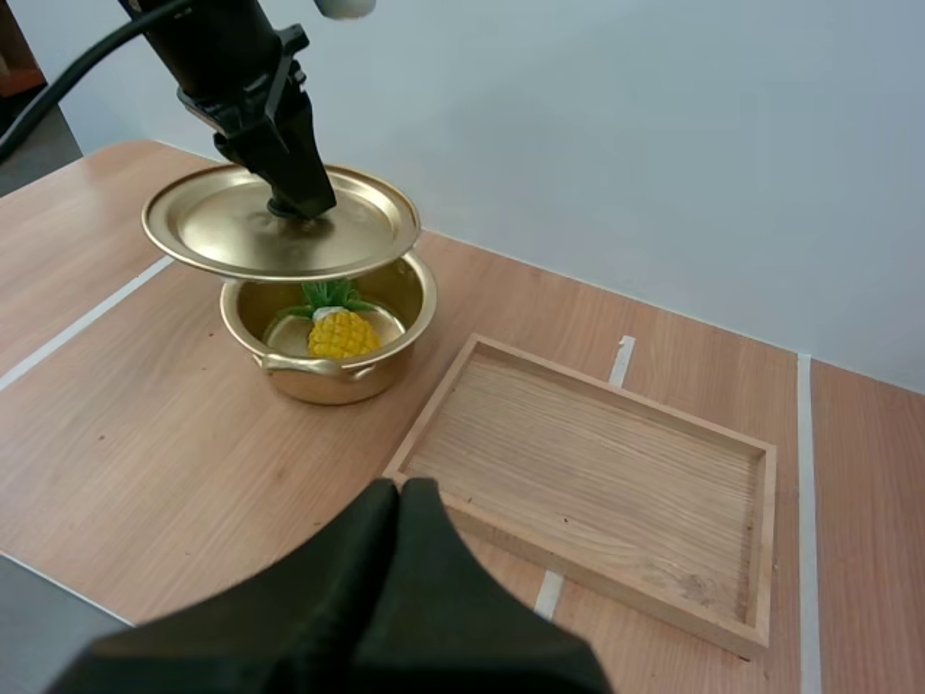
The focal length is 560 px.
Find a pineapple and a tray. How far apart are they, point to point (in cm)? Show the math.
Pineapple: pixel (340, 333), depth: about 43.0 cm
Tray: pixel (593, 476), depth: about 41.7 cm
Gap in the image plane: about 21.9 cm
Depth gap = 43.0 - 41.7 = 1.3 cm
Distance = sqrt(gap in the image plane^2 + depth gap^2) = sqrt(21.9^2 + 1.3^2) = 21.9 cm
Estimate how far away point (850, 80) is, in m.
0.39
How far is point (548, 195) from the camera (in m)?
0.54
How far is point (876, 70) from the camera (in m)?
0.38
